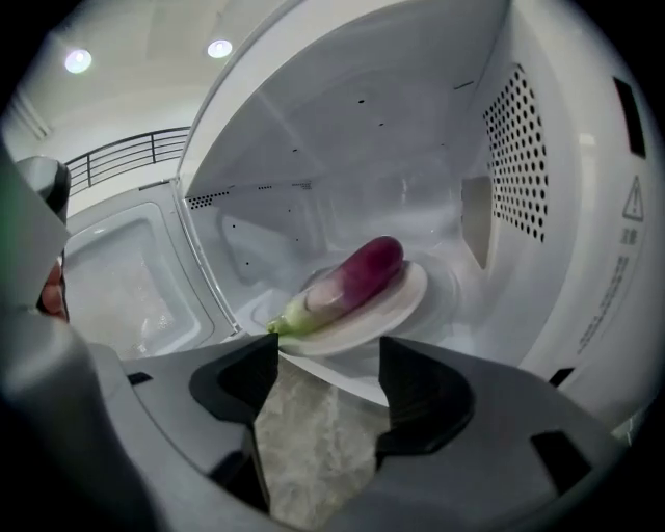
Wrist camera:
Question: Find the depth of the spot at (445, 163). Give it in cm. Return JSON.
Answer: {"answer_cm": 19.4}

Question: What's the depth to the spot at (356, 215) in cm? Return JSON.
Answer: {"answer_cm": 32.8}

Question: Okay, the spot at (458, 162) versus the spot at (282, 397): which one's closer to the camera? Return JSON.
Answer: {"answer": "spot at (282, 397)"}

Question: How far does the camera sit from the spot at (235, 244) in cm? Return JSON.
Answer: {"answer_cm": 20.5}

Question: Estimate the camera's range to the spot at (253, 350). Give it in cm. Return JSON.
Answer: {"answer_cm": 6.3}

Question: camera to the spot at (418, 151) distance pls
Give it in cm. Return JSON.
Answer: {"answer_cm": 20.0}

